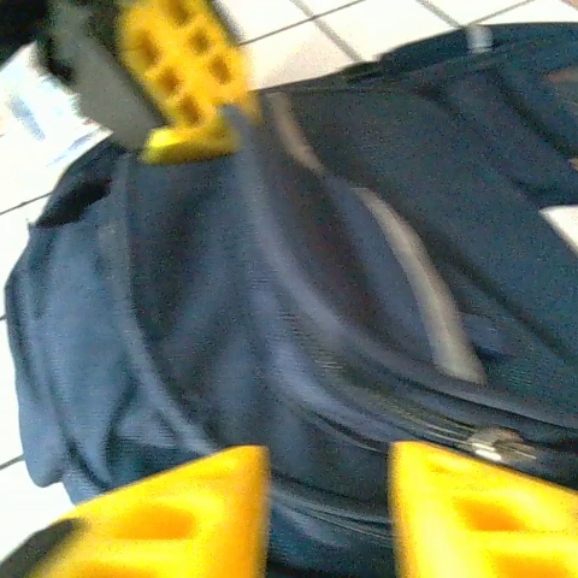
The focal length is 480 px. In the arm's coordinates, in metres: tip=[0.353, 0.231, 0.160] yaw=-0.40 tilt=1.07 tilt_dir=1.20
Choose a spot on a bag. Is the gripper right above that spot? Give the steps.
Bag: at (493, 237)
Going straight down, the gripper lands at: (338, 520)
Error right in the image ≈ 0.073 m
Error up in the image ≈ 0.115 m
Image right, in the arm's axes = (cos(yaw), sin(yaw)) = (cos(-0.40), sin(-0.40)) = (0.921, -0.389)
Image up, in the arm's axes = (-sin(yaw), cos(yaw)) = (0.389, 0.921)
Move = error right × image right + error up × image up = 0.073 × (0.921, -0.389) + 0.115 × (0.389, 0.921) = (0.112, 0.078) m
New position = tip + move = (0.353, 0.231) + (0.112, 0.078) = (0.465, 0.309) m
Distance to move = √(0.112² + 0.078²) = 0.136 m
Lined up (within 0.02 m)? 0.136 ≥ 0.02, so no
